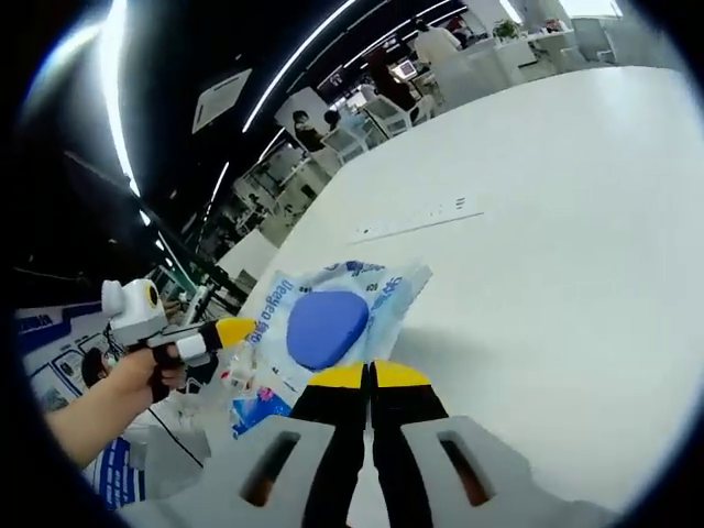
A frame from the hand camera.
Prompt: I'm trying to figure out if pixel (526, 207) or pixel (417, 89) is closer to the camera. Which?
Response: pixel (526, 207)

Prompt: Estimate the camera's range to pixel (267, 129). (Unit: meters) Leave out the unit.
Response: 4.6

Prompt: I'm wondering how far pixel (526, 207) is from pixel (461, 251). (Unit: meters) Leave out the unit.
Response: 0.1

